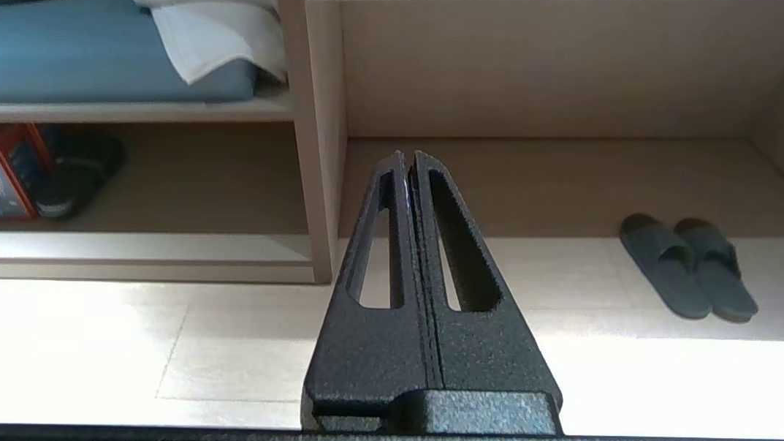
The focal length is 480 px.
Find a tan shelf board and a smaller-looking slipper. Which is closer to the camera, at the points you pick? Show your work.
Tan shelf board: pixel (268, 107), depth: about 74.2 cm
Smaller-looking slipper: pixel (723, 289), depth: about 93.6 cm
Comparison: 74.2 < 93.6
Closer: tan shelf board
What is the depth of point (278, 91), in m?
0.77
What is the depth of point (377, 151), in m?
1.32
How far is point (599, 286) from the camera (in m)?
0.98
